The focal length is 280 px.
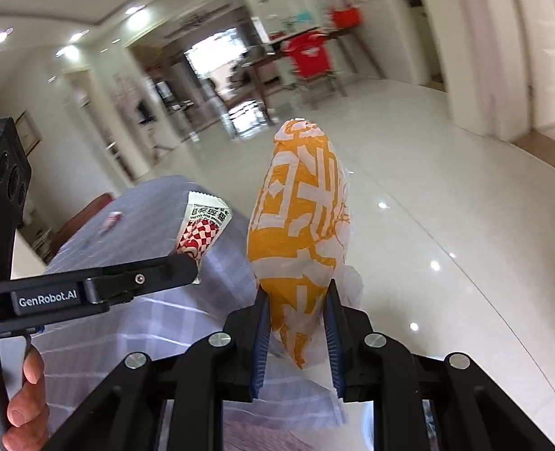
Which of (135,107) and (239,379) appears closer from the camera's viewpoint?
(239,379)

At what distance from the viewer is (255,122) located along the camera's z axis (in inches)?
124.87

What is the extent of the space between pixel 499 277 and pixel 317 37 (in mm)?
2512

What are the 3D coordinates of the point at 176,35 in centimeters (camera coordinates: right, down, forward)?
(-184.2, -327.5, 378.1)

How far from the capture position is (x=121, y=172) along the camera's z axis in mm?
3170

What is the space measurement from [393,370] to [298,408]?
356mm

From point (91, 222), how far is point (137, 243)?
0.318m

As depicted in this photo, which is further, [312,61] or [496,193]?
[312,61]

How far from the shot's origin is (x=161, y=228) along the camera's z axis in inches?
12.25

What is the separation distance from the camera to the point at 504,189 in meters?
0.903

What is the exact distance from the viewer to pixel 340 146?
1.790 m

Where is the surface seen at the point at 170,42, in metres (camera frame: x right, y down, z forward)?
(-1.943, -3.168, 3.843)

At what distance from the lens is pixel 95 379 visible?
177 millimetres

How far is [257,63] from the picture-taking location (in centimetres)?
251.8

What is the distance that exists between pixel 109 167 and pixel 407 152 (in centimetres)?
319.6

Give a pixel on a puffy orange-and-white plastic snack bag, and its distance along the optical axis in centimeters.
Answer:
(301, 238), 12.0 centimeters

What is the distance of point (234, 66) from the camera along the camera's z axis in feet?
13.979

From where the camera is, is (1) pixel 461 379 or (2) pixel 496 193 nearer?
(1) pixel 461 379
